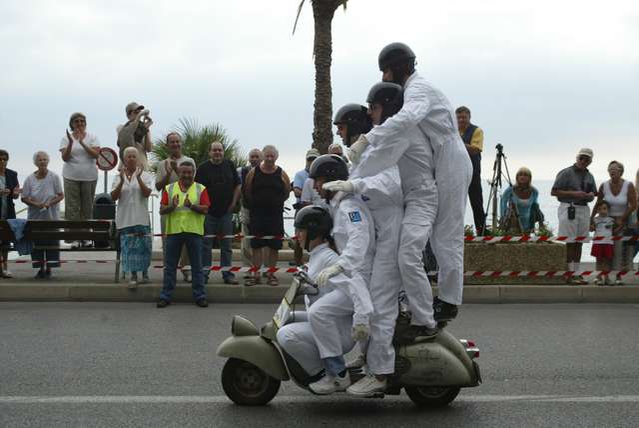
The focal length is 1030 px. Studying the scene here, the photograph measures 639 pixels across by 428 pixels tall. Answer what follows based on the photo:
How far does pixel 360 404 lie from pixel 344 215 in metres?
1.24

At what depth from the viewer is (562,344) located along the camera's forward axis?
906 centimetres

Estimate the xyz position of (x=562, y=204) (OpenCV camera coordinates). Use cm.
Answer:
(332, -13, 1409)

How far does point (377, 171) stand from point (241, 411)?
1.68 metres

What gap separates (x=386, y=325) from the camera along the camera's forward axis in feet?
20.0

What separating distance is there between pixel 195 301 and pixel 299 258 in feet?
4.56

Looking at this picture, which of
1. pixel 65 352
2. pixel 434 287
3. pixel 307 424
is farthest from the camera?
pixel 434 287

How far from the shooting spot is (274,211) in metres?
13.1

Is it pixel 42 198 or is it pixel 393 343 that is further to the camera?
pixel 42 198

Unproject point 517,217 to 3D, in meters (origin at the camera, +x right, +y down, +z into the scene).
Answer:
(2.67, 0.05, 13.90)

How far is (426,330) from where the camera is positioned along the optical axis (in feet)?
20.6

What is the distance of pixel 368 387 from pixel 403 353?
11.8 inches

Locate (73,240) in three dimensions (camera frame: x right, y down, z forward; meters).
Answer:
(-3.15, 0.34, 13.19)

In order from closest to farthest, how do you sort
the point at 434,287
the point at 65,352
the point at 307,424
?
the point at 307,424, the point at 65,352, the point at 434,287

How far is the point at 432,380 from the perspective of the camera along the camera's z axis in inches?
242

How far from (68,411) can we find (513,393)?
9.45 feet

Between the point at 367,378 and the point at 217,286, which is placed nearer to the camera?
the point at 367,378

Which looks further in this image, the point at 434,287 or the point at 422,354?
the point at 434,287

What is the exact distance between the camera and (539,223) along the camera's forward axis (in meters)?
14.2

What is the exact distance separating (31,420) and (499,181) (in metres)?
9.85

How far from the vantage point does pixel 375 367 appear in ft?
19.9

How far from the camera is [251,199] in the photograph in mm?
13172

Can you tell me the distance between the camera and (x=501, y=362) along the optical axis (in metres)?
8.09
